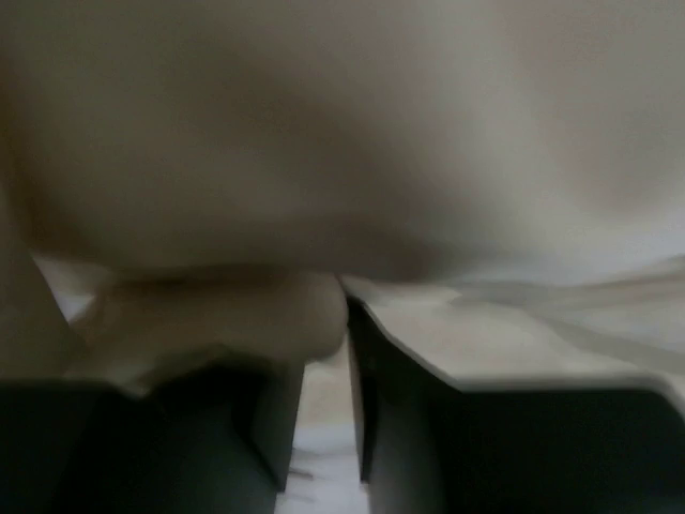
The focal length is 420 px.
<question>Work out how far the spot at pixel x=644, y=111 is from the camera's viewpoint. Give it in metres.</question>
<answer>0.103 m.</answer>
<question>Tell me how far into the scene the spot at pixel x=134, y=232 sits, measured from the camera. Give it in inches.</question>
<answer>Approximately 4.7 in.</answer>
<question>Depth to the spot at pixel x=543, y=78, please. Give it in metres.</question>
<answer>Roughly 0.095 m from the viewpoint.</answer>
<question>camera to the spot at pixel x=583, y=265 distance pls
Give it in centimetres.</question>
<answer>The depth is 14.4 cm.</answer>
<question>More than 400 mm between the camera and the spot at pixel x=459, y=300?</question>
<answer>no</answer>
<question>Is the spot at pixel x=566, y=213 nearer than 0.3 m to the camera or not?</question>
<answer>yes</answer>
